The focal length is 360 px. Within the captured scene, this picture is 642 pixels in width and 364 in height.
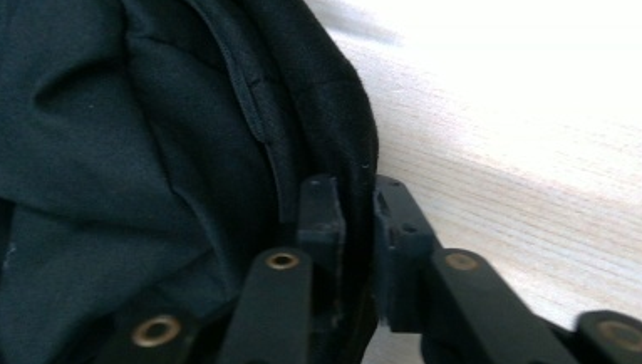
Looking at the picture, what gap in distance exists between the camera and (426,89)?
0.134 meters

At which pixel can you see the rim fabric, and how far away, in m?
(357, 173), 0.096 m

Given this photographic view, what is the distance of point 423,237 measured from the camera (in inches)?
2.98

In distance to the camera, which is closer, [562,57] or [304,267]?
[304,267]

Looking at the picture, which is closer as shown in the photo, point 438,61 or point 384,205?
point 384,205

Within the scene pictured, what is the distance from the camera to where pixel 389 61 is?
138 millimetres

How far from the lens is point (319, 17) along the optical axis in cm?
14.5

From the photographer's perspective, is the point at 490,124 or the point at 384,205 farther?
the point at 490,124

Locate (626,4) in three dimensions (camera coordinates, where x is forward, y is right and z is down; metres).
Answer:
(0.118, 0.098, -0.057)

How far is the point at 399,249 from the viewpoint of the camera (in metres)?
0.076

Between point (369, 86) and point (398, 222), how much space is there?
7.5 cm

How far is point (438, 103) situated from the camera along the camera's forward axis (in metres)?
0.133

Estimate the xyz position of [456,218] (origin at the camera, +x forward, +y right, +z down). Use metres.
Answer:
(0.133, 0.049, 0.013)

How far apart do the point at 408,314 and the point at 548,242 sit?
76mm

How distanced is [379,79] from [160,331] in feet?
0.372

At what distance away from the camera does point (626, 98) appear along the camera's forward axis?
11.8 centimetres

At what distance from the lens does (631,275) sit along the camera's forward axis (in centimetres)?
11.9
